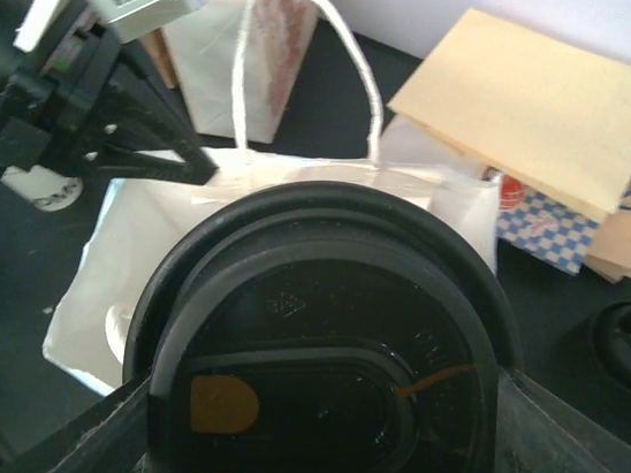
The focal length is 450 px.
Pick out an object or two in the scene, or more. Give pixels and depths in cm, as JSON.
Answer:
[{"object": "round lid", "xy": [320, 369], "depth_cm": 8.8}]

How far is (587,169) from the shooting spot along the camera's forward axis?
481mm

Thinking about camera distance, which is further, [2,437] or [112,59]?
[2,437]

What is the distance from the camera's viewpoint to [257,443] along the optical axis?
0.088m

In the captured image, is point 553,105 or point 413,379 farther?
point 553,105

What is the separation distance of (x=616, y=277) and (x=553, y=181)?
128 mm

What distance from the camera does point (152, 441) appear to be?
82 mm

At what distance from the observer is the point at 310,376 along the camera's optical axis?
0.288 ft

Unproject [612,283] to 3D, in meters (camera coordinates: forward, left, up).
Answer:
(0.493, -0.327, -0.052)

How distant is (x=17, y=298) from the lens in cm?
52.3

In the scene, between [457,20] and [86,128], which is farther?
[457,20]

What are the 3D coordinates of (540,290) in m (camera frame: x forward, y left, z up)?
(0.494, -0.248, -0.060)

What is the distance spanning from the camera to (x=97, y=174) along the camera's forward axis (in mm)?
234

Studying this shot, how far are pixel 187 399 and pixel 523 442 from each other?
0.060m

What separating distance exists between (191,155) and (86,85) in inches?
2.78

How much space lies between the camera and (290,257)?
3.24 inches

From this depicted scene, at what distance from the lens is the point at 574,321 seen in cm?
47.4

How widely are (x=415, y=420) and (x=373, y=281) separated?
0.029m
